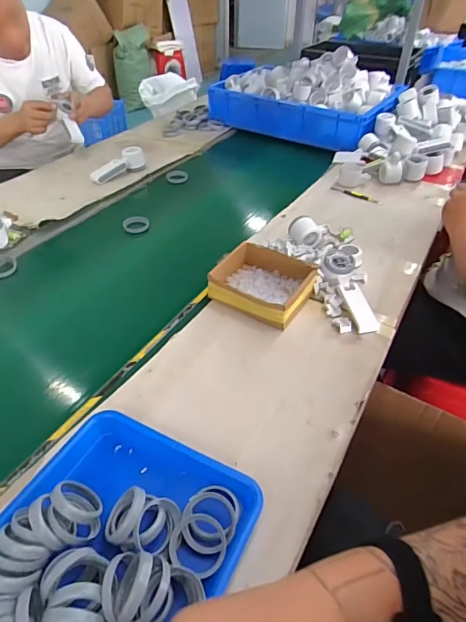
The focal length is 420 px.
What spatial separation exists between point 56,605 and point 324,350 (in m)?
0.497

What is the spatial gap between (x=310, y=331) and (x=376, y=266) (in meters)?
0.270

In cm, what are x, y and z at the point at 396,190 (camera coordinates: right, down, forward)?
(49.3, -36.1, 126.4)

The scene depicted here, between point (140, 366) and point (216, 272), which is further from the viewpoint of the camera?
point (216, 272)

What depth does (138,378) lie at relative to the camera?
648 millimetres

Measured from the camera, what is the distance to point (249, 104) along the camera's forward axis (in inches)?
62.67

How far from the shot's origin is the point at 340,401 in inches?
24.28

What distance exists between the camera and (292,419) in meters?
0.609

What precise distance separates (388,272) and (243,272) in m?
0.309

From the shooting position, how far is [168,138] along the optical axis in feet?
5.221

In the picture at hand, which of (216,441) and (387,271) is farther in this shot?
(387,271)

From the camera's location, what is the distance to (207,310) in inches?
30.56

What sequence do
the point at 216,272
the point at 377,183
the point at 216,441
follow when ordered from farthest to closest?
the point at 377,183 → the point at 216,272 → the point at 216,441

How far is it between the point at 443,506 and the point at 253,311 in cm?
64.2

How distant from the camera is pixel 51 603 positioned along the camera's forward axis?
0.381m

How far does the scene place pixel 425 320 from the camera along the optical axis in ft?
3.194

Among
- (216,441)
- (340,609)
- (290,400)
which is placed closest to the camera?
(340,609)

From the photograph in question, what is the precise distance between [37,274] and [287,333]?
638mm

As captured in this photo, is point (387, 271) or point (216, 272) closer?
point (216, 272)

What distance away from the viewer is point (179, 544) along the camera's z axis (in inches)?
18.10

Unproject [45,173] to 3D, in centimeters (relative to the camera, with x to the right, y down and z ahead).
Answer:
(-53.9, -39.5, 120.8)

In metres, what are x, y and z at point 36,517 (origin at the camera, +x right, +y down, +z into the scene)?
(-0.200, 0.210, 0.429)

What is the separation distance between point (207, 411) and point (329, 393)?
18.5 centimetres
